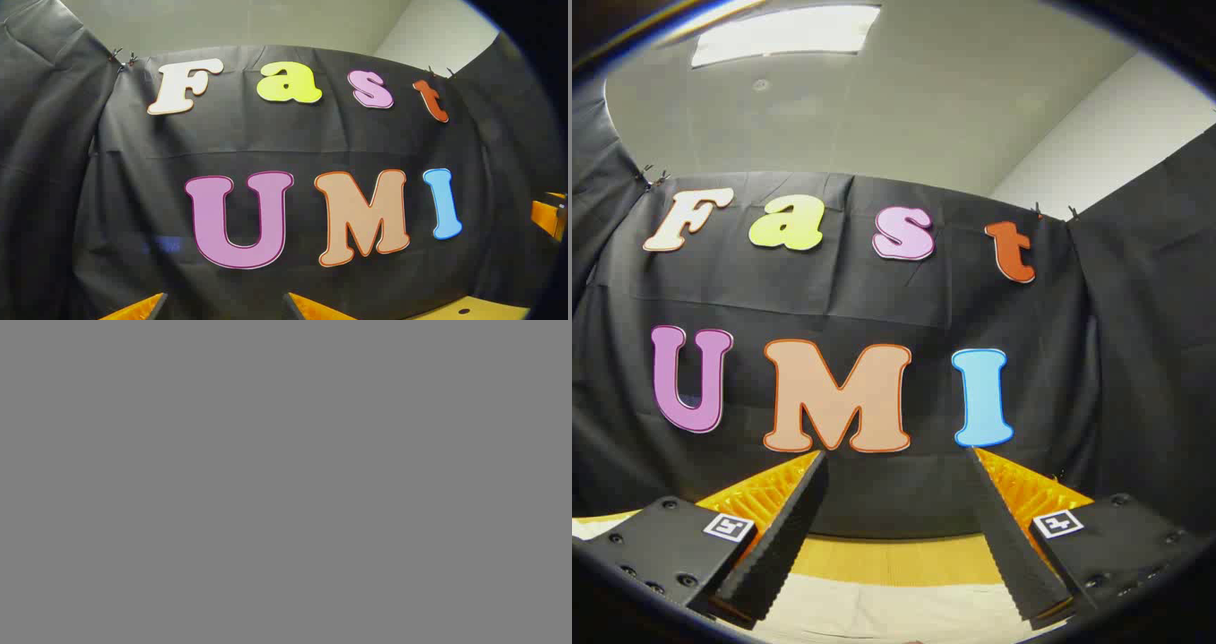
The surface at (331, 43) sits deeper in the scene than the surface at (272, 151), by 106.9 centimetres.
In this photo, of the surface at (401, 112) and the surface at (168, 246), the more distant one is the surface at (401, 112).
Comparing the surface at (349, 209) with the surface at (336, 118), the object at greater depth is the surface at (336, 118).
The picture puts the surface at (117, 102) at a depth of 64.8 centimetres.
